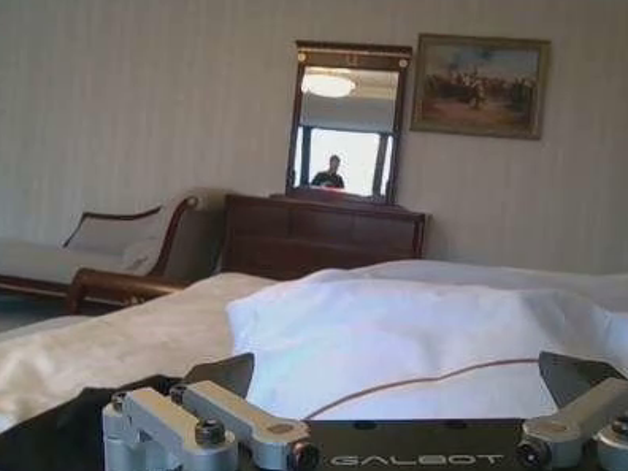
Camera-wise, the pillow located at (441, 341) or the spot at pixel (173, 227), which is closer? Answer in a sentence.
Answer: Pretty sure it's the pillow located at (441, 341).
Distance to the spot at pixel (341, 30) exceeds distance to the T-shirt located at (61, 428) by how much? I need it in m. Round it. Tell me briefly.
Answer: Something like 3.2 m.
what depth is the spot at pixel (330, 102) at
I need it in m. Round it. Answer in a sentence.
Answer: I'd say 3.9 m.
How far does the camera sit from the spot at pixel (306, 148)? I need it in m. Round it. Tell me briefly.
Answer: 4.0 m or so.
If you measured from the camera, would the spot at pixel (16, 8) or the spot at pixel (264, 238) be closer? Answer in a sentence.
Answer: The nearer one is the spot at pixel (264, 238).
